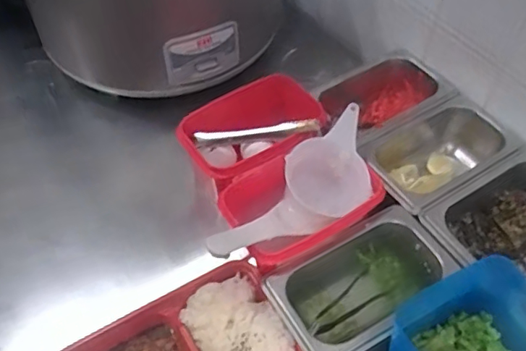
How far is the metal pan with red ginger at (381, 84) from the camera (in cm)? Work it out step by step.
Edge pixels: (333, 121), (430, 68)
Actual span: about 14.0 cm
Span in the image = sqrt((430 - 333)^2 + (121 - 68)^2) = 111 px
Focal length: about 530 px
Depth = focal length * actual span / span in the image = 530 * 14.0 / 111 = 66.8 cm
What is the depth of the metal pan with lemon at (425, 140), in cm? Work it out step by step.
Edge pixels: (384, 186), (492, 117)
Actual span: about 15.1 cm
Span in the image = sqrt((492 - 384)^2 + (186 - 117)^2) = 128 px
Depth = focal length * actual span / span in the image = 530 * 15.1 / 128 = 62.5 cm
